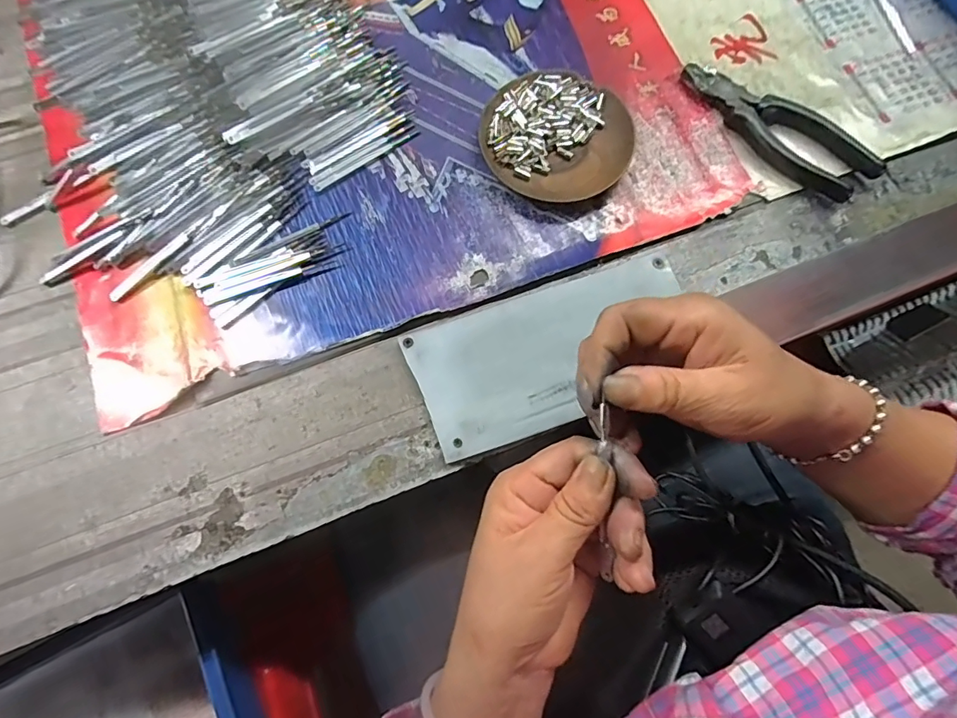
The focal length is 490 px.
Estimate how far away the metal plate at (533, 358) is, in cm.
34.0
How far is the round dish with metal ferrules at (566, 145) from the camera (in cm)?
38.2
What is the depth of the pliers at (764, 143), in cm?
38.8
